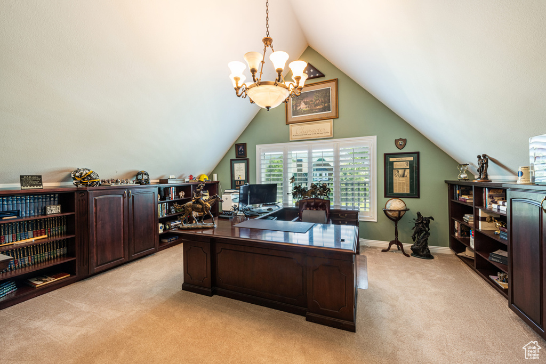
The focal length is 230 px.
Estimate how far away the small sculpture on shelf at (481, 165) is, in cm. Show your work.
Opposite edges: (482, 154), (483, 180)
True size ≈ 35.9 cm
Size in the image = √((483 - 482)² + (180 - 154)²) = 26 px
Distance from the camera = focal length · true size / size in the image = 230 · 35.9 / 26 = 317.6 cm
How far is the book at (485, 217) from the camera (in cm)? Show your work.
Opposite edges: (478, 216), (499, 216)
True size ≈ 28.1 cm
Size in the image = 499 - 478 = 21 px
Distance from the camera = focal length · true size / size in the image = 230 · 28.1 / 21 = 307.8 cm
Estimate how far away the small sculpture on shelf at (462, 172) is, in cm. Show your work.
Opposite edges: (463, 163), (463, 179)
True size ≈ 25.9 cm
Size in the image = 179 - 163 = 16 px
Distance from the camera = focal length · true size / size in the image = 230 · 25.9 / 16 = 372.3 cm
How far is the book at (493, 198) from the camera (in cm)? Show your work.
Opposite edges: (484, 197), (505, 197)
True size ≈ 27.0 cm
Size in the image = 505 - 484 = 21 px
Distance from the camera = focal length · true size / size in the image = 230 · 27.0 / 21 = 295.7 cm
